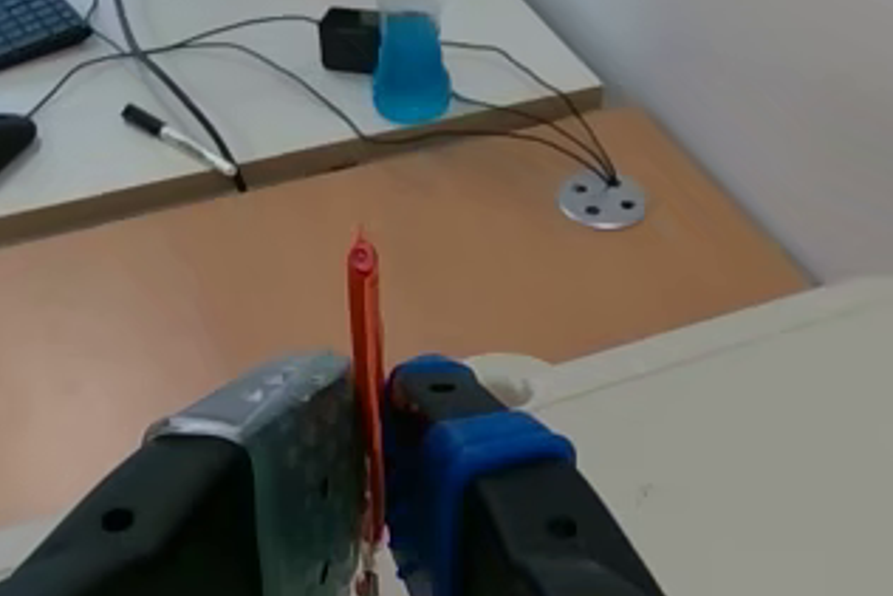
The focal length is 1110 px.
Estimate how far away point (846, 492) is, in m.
0.43
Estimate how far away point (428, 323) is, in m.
0.80
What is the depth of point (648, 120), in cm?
99.4
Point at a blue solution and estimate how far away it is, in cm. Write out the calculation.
Pixel: (411, 69)
Endpoints: (412, 12), (412, 122)
Size in pixels = 122 - 12 = 110 px
Physical size: about 9.2 cm
Depth = focal length * physical size / size in pixels = 1110 * 9.2 / 110 = 92.8 cm
